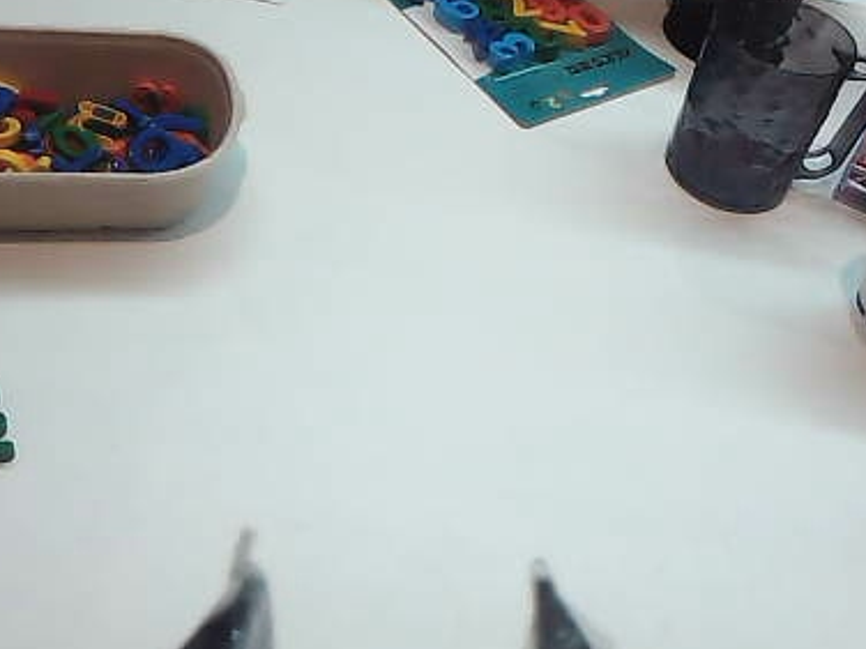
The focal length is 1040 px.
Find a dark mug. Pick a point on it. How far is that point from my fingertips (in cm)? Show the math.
Where the fingertips would meet: at (394, 590), depth ≈ 9.6 cm
Dark mug: at (751, 116), depth ≈ 54.6 cm
Forward = object depth - fingertip depth = 54.6 - 9.6 = 45.0 cm
Right of the fingertips ≈ 14.4 cm
Down from the fingertips ≈ -7.2 cm
Total distance = √(forward² + right² + down²) = √(45.0² + 14.4² + (-7.2)²) = 47.8 cm
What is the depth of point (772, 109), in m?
0.541
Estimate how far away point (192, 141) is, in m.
0.493
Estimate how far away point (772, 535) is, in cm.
43.4
